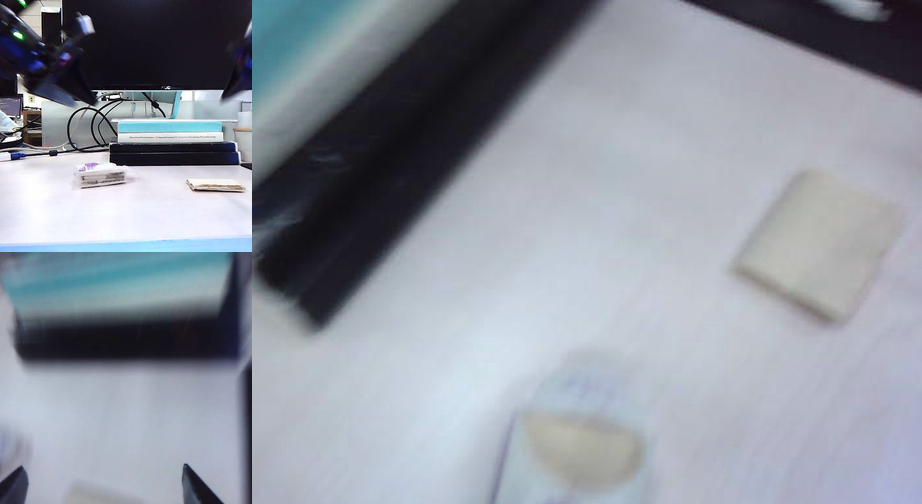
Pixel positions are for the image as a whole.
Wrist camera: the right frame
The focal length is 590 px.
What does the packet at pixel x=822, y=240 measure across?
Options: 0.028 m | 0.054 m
0.054 m
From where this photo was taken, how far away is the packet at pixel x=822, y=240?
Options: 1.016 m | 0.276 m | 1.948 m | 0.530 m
0.276 m
